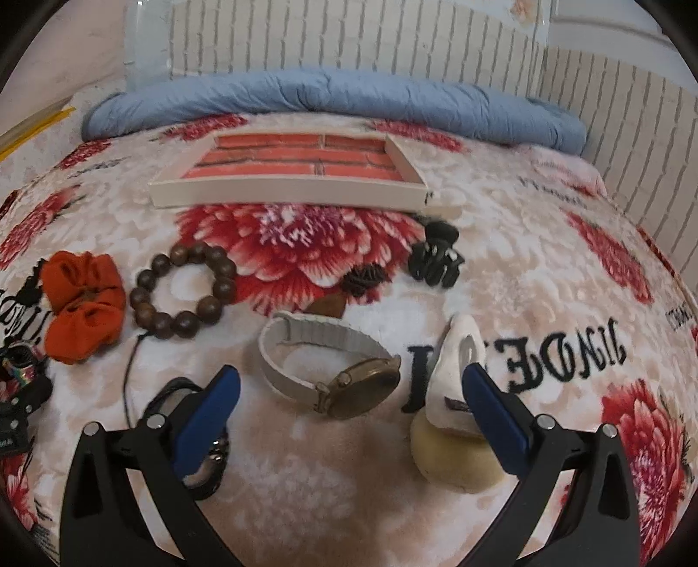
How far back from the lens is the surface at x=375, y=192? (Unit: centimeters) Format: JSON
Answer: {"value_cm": 27.6}
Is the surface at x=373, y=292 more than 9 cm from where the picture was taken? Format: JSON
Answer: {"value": true}
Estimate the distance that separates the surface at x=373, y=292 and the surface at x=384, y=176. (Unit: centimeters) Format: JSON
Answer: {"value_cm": 22.7}
